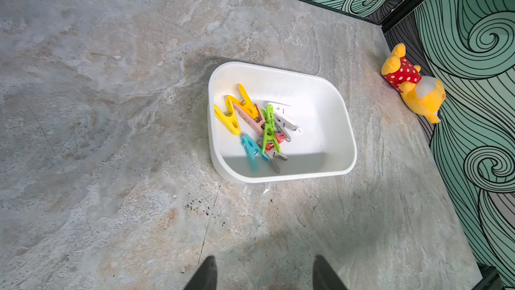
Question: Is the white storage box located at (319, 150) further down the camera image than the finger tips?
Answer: no

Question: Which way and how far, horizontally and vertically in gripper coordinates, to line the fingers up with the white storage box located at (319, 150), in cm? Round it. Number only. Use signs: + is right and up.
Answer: [+10, -11]

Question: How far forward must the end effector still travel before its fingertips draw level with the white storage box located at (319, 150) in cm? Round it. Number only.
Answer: 30

